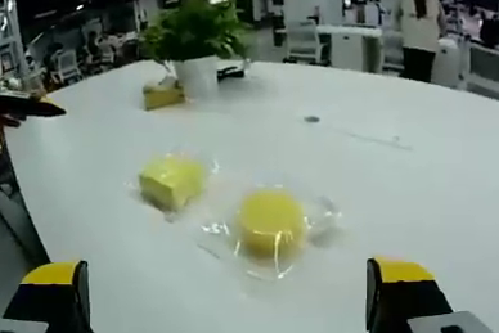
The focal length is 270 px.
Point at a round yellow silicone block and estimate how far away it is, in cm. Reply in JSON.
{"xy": [270, 216], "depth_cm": 30.9}
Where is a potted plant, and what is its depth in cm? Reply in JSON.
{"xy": [196, 34], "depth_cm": 79.4}
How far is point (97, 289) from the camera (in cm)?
26.3
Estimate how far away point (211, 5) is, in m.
0.793
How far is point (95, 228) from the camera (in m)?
0.366
